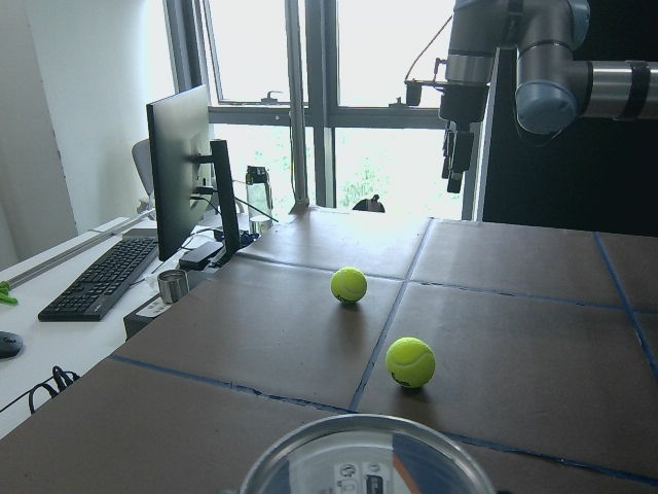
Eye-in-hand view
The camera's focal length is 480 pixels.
<question>What distance separates the point at column 435, row 412 from the camera?
a. 621 mm
b. 331 mm</question>
<answer>a.</answer>
<question>i need the depth for the point at column 222, row 180
a. 2301 mm
b. 1206 mm
c. 4391 mm</question>
<answer>b.</answer>
<question>What's the depth to the point at column 56, row 47?
a. 8401 mm
b. 3265 mm
c. 2035 mm
d. 5237 mm</question>
<answer>c.</answer>
